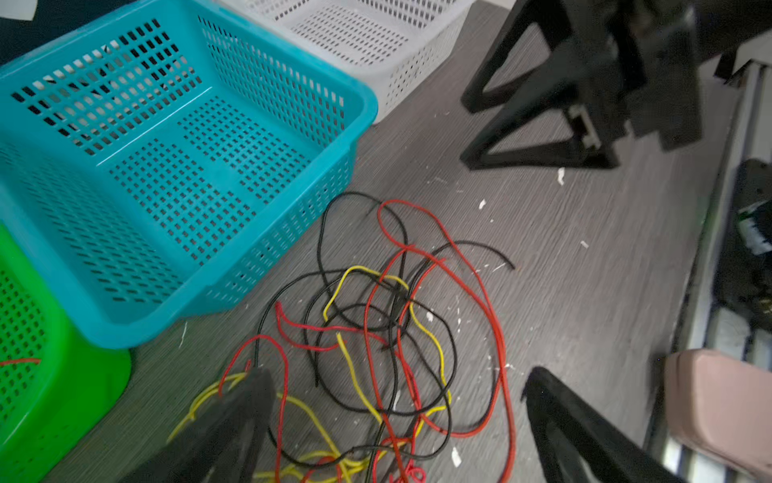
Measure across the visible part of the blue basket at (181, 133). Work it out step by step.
True size ≈ 33.8 cm
Edge pixels: (93, 22), (267, 271)
Size in the image = √((267 - 93)² + (271 - 22)²) = 304 px
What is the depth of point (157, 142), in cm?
36.0
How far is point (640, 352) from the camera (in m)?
0.252
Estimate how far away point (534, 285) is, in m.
0.280
